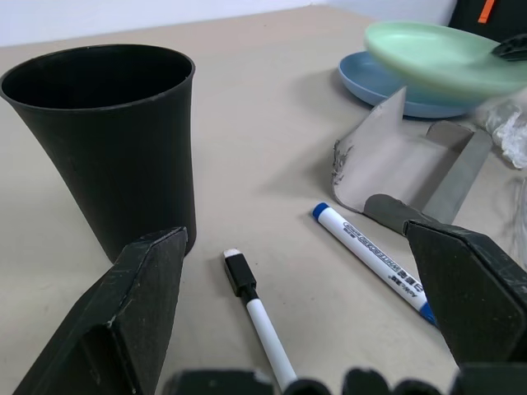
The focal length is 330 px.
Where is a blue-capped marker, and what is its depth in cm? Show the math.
Pixel: (365, 250)
Endpoints: (372, 269), (385, 255)
Apparent size = sqrt((385 - 372)**2 + (269 - 255)**2) = 19 px
Physical size ~ 1.1 cm
Distance from the camera = focal length * physical size / apparent size = 330 * 1.1 / 19 = 19.1 cm
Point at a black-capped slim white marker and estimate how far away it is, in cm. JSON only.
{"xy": [239, 271], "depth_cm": 17.3}
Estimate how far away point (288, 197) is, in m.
0.233
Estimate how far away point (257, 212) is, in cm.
22.0
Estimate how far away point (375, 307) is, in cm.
17.3
